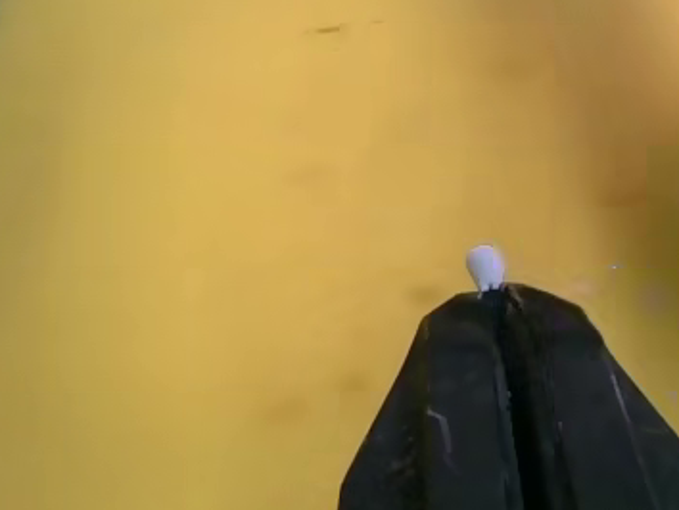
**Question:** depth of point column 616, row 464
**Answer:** Point column 616, row 464 sits about 6.2 cm away.

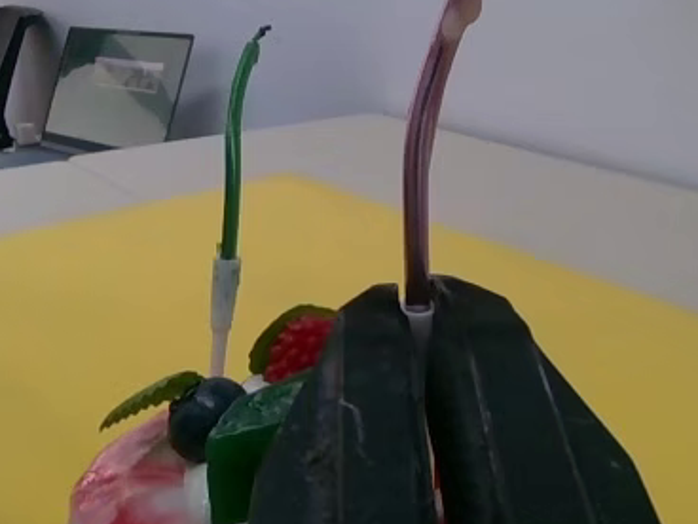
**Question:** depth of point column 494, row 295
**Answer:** Point column 494, row 295 sits about 8.9 cm away.

